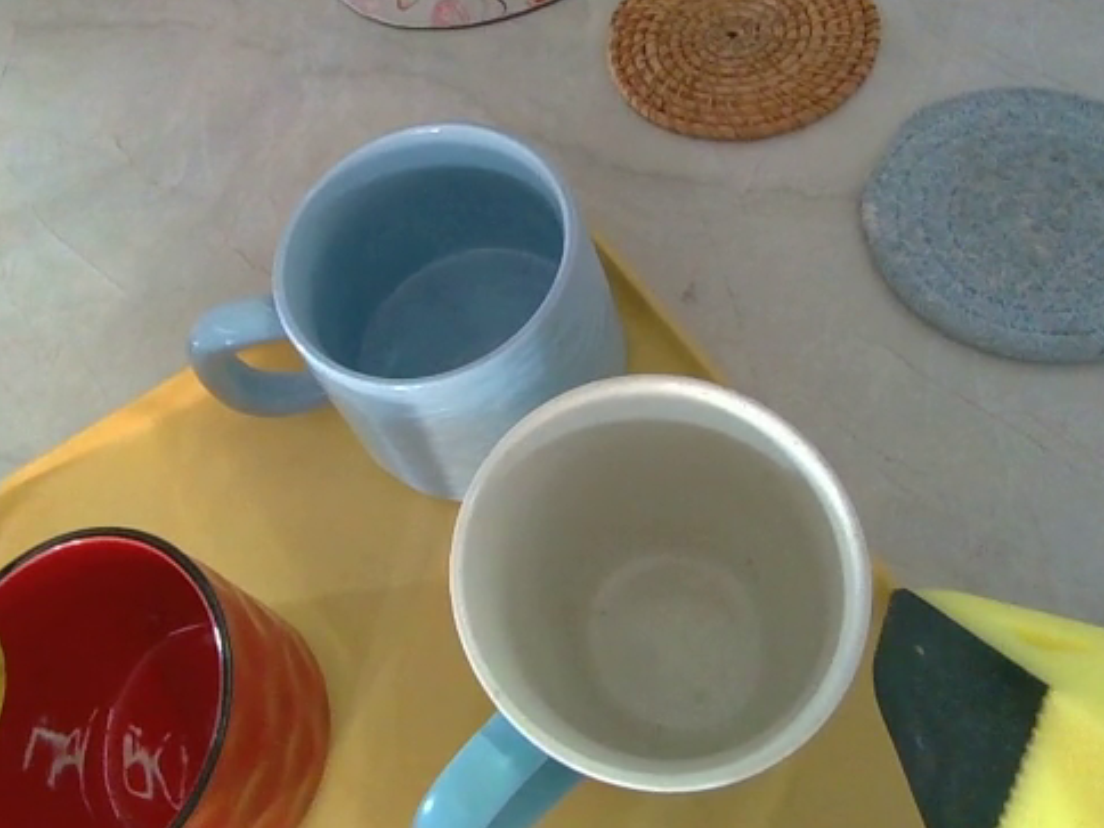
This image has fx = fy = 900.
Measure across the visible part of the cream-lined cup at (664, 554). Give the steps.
Actual size ≈ 8.2 cm
Opposite edges: (633, 788), (688, 379)
Size in the image = √((688 - 633)² + (788 - 379)²) = 413 px
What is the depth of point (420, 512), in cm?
30.9
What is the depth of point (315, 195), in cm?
27.7
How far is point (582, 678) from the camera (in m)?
0.25
